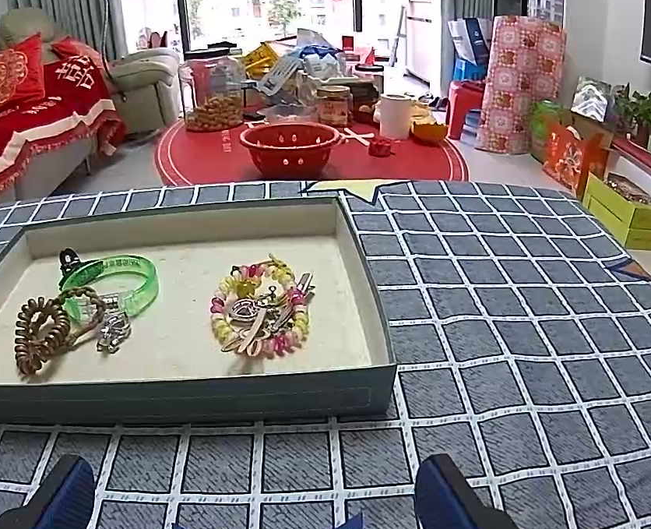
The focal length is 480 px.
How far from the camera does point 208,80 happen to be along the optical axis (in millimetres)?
1360

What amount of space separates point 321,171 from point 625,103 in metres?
2.026

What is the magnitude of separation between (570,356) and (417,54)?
4.264 meters

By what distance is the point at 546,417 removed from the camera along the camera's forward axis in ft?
0.822

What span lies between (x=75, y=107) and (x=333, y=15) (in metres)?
3.276

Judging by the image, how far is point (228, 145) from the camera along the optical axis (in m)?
1.060

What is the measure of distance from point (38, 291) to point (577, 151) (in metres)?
2.284

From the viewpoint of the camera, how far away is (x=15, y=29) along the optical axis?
2.016 metres

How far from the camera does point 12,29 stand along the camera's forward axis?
79.10 inches

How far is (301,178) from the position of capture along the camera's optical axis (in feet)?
2.801

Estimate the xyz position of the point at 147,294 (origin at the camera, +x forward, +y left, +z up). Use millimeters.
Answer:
(325, 126, -19)

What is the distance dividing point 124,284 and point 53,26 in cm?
293.0

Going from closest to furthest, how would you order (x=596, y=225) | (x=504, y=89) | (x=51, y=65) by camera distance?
(x=596, y=225) < (x=51, y=65) < (x=504, y=89)

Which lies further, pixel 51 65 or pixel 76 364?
pixel 51 65

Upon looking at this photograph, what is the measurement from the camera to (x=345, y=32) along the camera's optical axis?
441.6 cm

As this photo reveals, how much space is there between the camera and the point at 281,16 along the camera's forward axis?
4.249 m

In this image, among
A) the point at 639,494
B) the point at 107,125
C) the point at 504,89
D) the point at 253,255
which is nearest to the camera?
the point at 639,494

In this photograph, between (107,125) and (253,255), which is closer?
(253,255)

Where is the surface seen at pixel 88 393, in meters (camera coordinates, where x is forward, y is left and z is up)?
(0.219, 0.122, -0.065)

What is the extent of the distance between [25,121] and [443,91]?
281.0 centimetres

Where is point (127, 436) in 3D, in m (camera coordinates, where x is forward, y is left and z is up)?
(0.231, 0.106, -0.092)

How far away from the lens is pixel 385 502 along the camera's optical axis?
205mm
